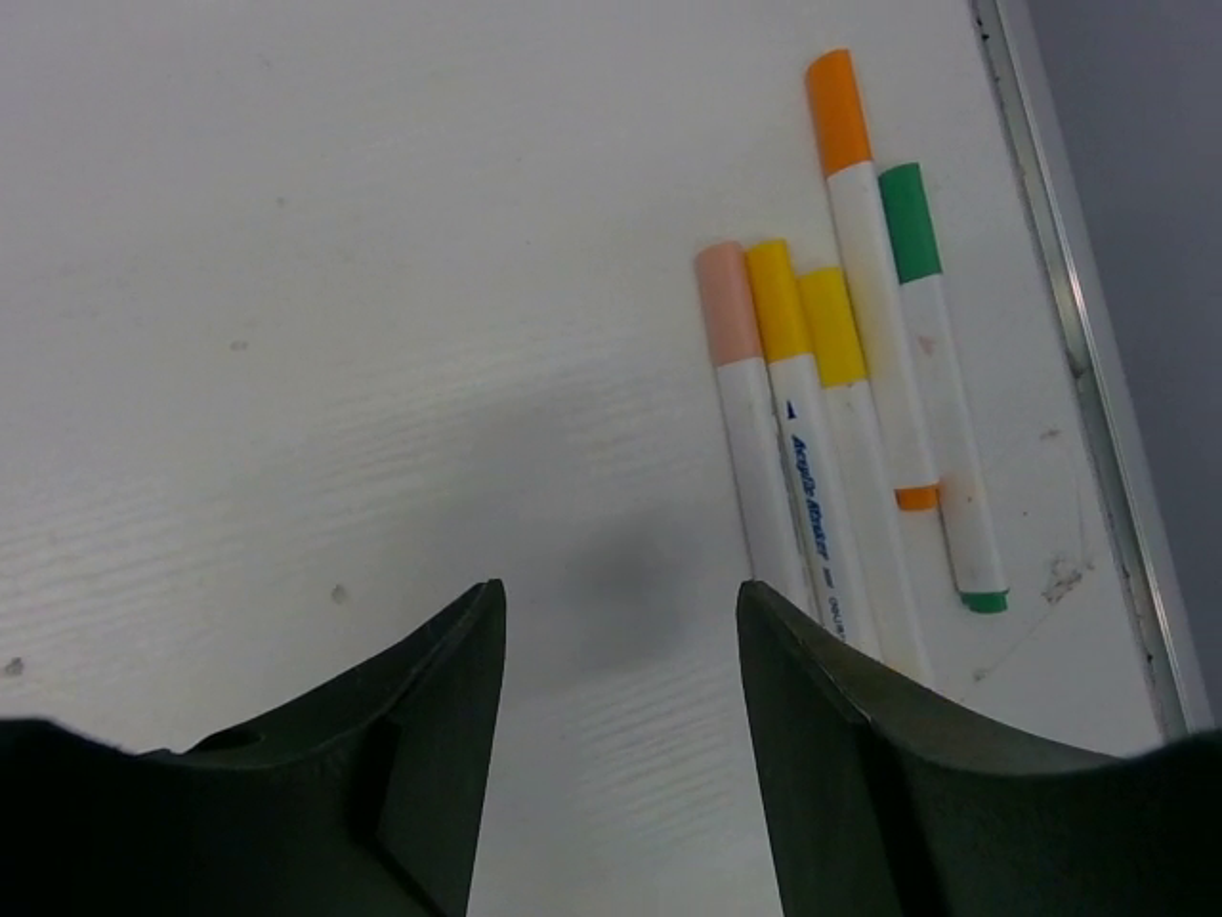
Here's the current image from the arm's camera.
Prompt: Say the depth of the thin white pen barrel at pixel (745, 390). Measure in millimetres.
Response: Approximately 194 mm.

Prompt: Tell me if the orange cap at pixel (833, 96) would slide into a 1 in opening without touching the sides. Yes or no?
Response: Yes.

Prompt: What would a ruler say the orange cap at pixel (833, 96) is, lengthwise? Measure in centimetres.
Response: I'd put the orange cap at pixel (833, 96) at 3 cm.

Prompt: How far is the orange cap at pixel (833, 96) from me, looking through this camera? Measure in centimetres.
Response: It's about 19 cm away.

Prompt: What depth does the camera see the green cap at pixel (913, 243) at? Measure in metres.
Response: 0.19 m, roughly.

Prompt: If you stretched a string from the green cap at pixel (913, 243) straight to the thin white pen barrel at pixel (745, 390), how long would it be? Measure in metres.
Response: Around 0.06 m, point to point.

